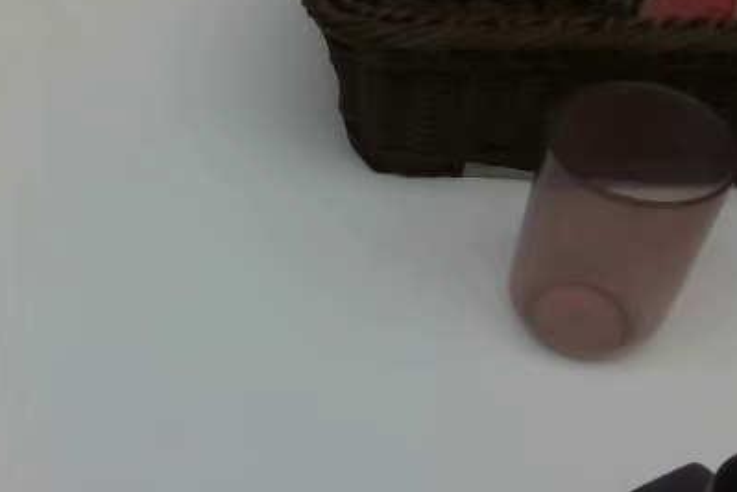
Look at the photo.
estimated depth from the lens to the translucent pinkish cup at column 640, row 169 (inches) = 15.8
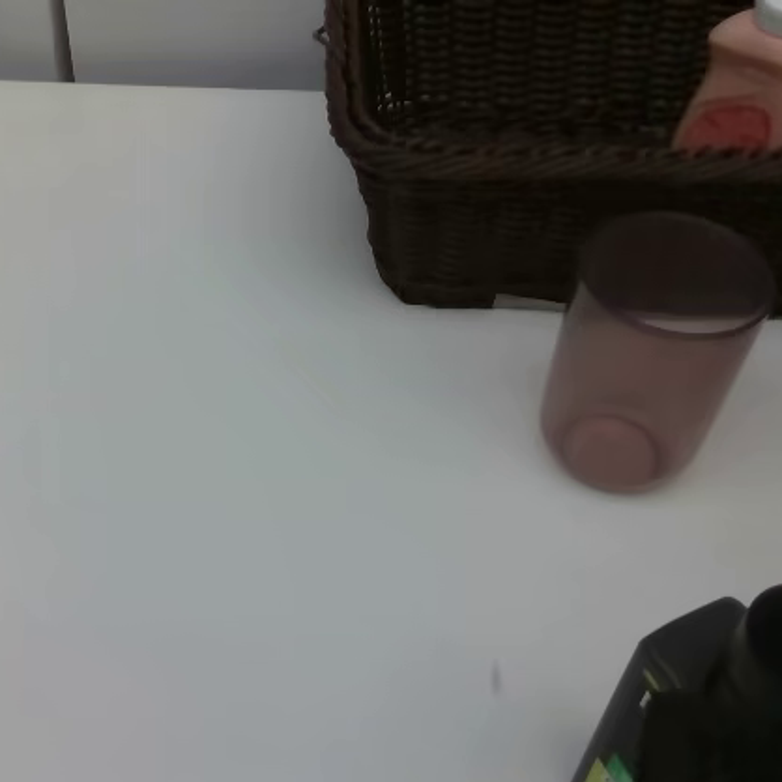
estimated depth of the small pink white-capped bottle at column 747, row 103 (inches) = 20.0
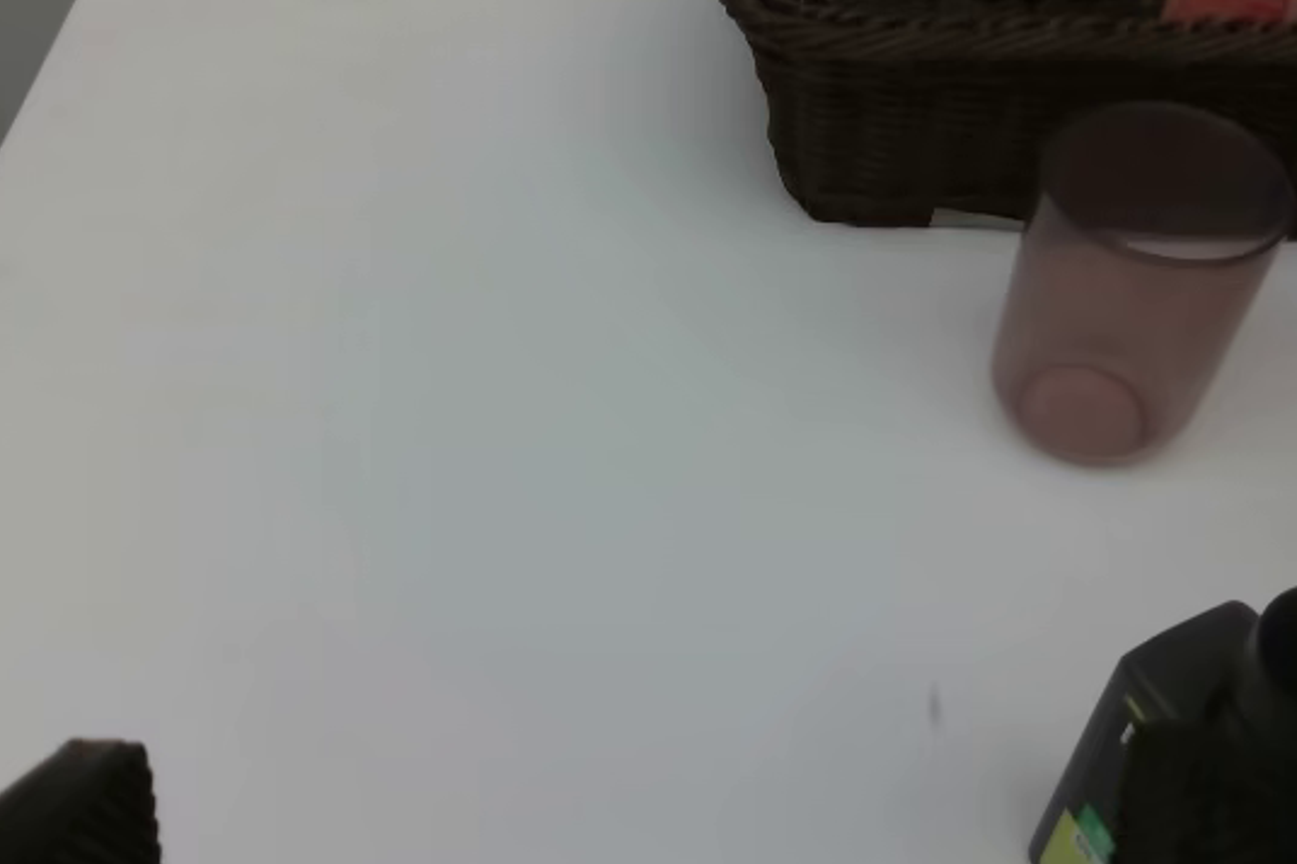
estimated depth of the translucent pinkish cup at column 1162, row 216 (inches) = 15.8
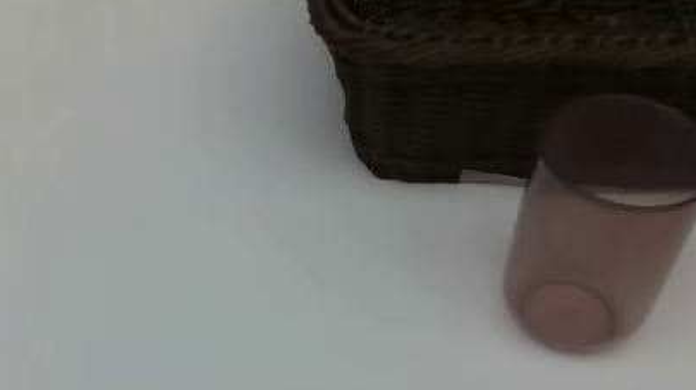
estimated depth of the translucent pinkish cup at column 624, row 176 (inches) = 15.9
